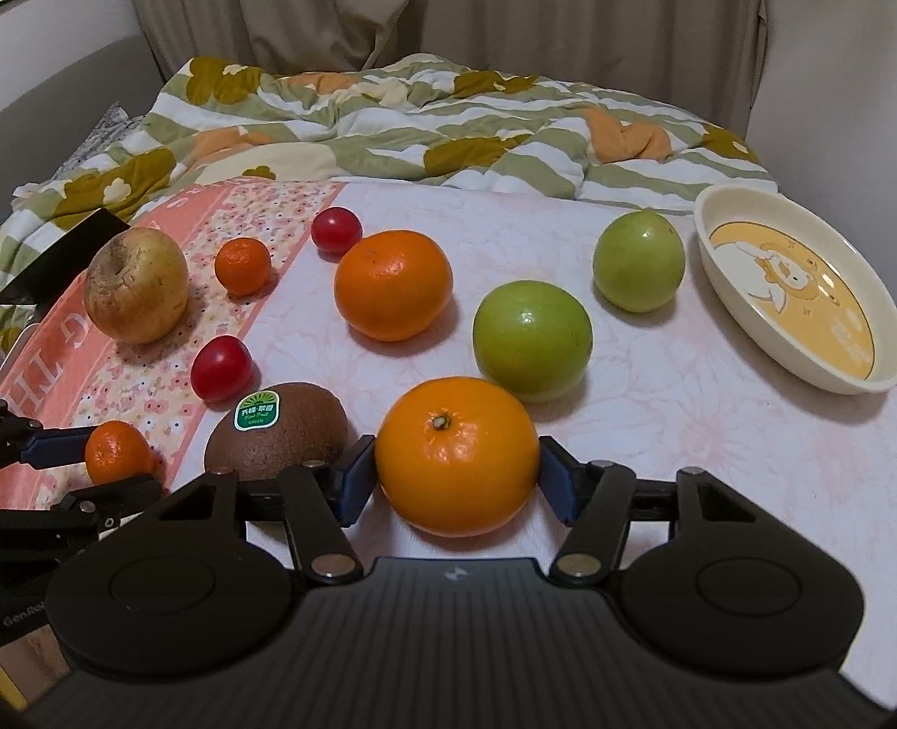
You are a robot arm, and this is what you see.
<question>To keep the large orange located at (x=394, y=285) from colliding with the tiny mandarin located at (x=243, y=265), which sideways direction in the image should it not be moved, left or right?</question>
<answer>left</answer>
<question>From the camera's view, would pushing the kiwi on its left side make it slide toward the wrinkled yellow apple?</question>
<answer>no</answer>
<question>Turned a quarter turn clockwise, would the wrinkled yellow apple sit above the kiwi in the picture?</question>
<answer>yes</answer>
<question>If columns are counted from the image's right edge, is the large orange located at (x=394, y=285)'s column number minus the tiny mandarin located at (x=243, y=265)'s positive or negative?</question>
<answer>negative</answer>
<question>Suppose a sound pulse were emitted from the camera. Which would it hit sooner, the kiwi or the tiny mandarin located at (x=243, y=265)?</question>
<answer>the kiwi</answer>
